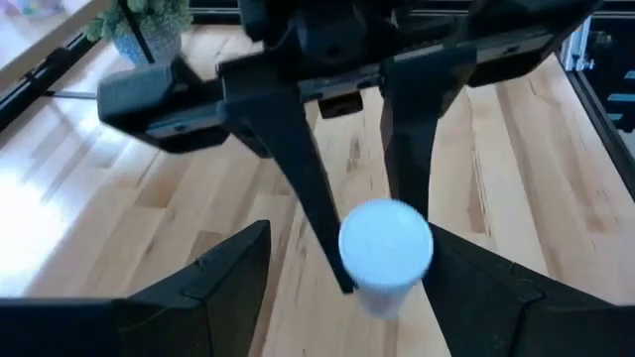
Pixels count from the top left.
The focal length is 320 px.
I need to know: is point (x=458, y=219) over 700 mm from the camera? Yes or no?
no

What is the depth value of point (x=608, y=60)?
501 mm

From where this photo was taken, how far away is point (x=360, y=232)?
91 mm

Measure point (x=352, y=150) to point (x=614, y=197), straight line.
255 mm

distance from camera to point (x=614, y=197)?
302 mm

